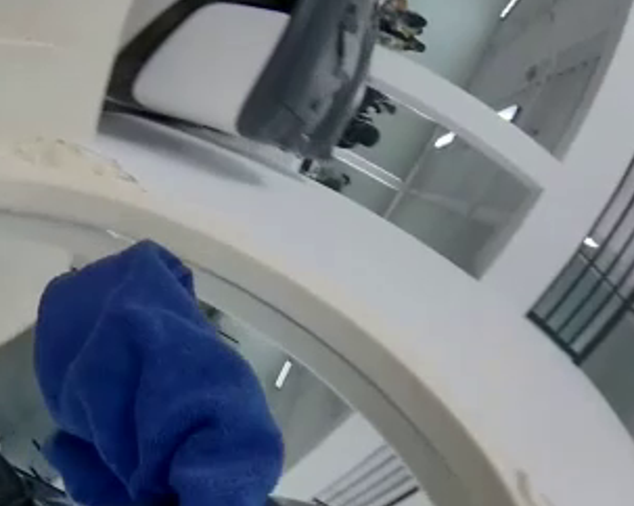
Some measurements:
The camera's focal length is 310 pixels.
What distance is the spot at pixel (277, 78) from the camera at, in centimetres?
Around 64.0 centimetres
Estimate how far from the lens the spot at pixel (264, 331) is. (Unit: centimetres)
Around 27.0 centimetres
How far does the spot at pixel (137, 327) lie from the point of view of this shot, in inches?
Around 3.4 inches
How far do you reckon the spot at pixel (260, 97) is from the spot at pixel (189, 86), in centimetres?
Around 15.5 centimetres
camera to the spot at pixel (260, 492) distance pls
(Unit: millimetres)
Around 73 millimetres
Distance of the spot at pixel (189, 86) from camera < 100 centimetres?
Yes
